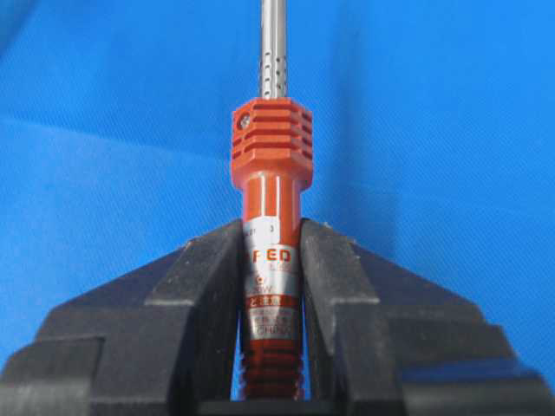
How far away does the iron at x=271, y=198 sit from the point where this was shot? 15.3cm.
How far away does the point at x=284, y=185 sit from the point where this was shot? 15.4cm.
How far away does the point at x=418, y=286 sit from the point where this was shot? 9.2cm.
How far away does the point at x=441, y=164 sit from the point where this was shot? 20.3cm.
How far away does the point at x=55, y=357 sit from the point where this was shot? 7.1cm.
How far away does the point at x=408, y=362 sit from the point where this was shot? 7.1cm.
